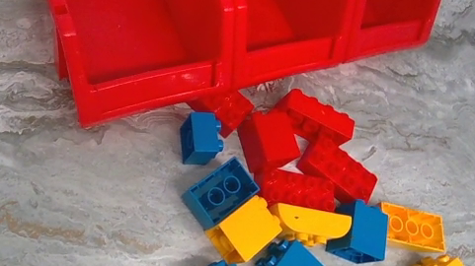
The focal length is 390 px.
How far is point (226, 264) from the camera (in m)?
0.261
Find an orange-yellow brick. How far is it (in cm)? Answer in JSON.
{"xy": [250, 230], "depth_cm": 27.0}
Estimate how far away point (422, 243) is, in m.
0.322
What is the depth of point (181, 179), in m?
0.301
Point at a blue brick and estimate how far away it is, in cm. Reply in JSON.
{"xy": [227, 186], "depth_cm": 29.6}
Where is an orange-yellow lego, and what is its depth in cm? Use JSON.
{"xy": [414, 230], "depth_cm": 32.4}
